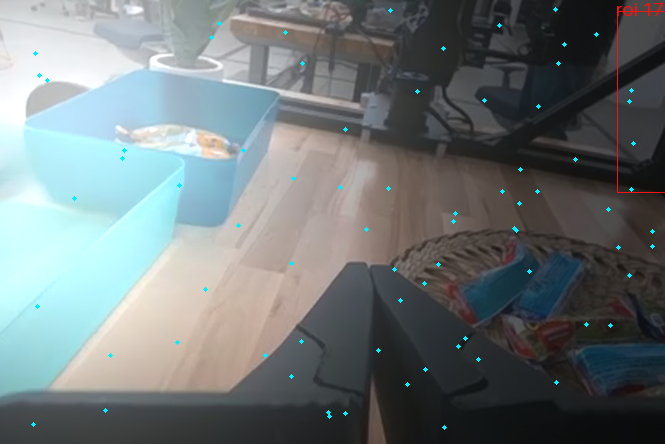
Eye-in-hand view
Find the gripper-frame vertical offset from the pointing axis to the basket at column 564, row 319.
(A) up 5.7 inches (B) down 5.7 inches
B
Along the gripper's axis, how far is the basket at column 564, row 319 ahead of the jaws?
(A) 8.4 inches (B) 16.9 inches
A
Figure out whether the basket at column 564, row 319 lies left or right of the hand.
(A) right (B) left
A
